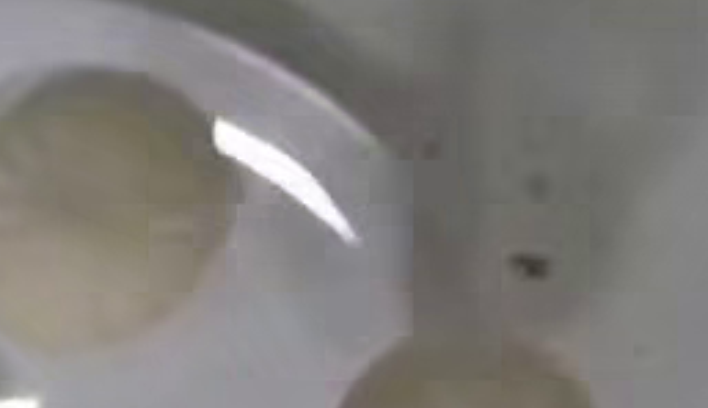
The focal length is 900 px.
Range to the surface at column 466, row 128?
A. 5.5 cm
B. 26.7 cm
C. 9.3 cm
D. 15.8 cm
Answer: B. 26.7 cm
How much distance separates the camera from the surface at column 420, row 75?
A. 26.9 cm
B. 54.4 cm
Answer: A. 26.9 cm
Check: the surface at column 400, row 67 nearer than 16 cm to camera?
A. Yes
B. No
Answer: B. No
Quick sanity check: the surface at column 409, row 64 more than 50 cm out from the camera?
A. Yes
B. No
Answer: B. No
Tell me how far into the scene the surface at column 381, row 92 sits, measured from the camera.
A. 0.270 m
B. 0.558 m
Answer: A. 0.270 m
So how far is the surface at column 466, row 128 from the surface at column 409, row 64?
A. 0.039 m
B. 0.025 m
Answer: B. 0.025 m
